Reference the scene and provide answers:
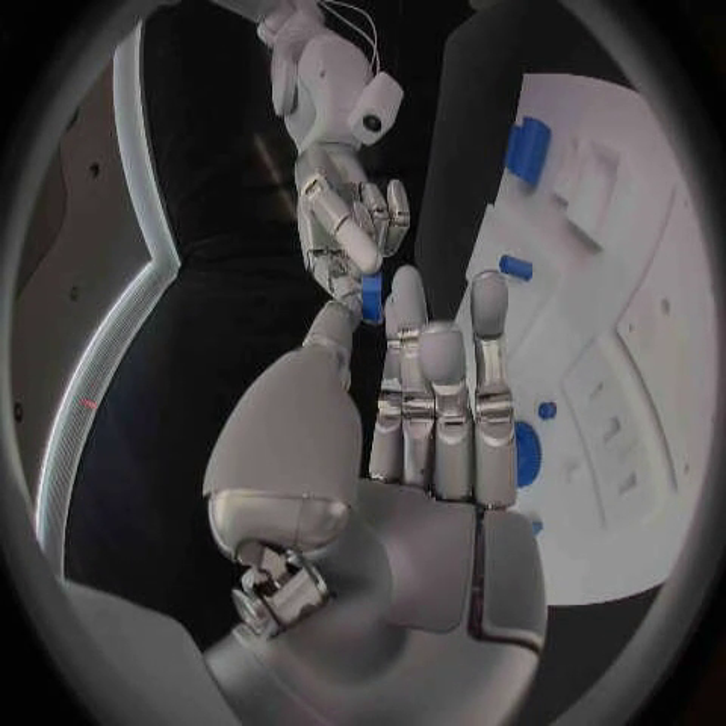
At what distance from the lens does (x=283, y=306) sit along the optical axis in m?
0.97

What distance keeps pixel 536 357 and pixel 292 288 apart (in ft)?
3.57

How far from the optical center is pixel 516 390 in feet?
0.65

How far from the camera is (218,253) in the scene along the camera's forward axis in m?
1.08

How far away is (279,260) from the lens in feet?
3.75

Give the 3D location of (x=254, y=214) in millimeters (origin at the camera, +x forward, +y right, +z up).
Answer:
(948, -634, 678)

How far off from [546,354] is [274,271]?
1.25m

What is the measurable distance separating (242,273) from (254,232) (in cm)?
21.1

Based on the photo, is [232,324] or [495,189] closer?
[495,189]

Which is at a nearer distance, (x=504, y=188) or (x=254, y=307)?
(x=504, y=188)

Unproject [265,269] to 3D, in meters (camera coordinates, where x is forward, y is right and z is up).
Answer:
(1.095, -0.604, 0.446)

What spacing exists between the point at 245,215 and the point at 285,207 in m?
0.25

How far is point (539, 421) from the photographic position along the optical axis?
0.16 meters

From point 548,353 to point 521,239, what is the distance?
107 millimetres

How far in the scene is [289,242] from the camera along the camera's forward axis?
1.10 meters

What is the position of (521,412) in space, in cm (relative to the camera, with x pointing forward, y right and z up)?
(19.0, 17.3, -4.4)

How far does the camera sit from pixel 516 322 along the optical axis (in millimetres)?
194

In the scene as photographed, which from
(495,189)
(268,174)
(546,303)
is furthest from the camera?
(268,174)

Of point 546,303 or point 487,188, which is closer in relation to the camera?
point 546,303

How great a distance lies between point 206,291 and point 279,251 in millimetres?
493

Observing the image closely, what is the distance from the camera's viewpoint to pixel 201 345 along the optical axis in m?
0.82

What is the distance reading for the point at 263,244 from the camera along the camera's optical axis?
108.8 centimetres

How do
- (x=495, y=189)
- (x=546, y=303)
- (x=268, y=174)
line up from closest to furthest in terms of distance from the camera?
(x=546, y=303)
(x=495, y=189)
(x=268, y=174)
